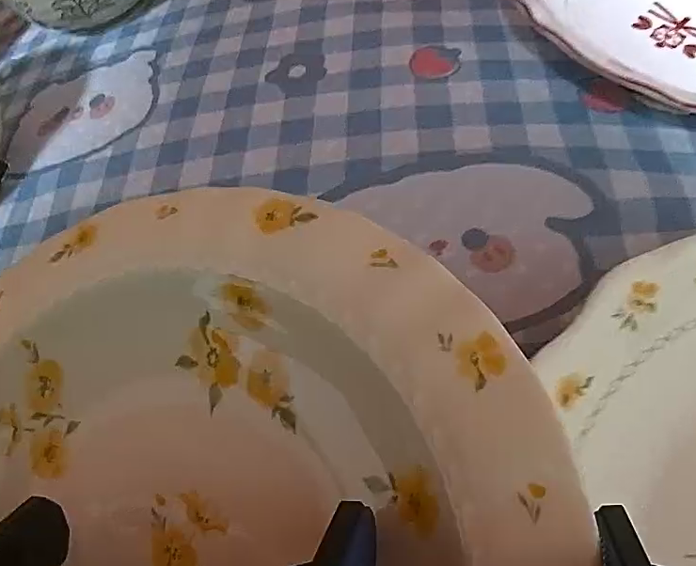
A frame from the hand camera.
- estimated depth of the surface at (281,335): 0.133 m
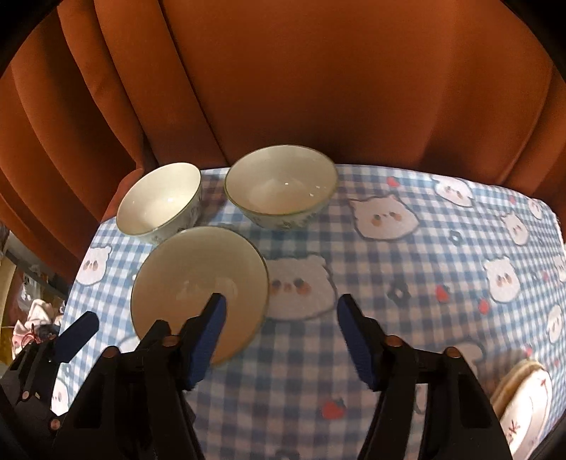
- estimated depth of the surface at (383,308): 0.211 m
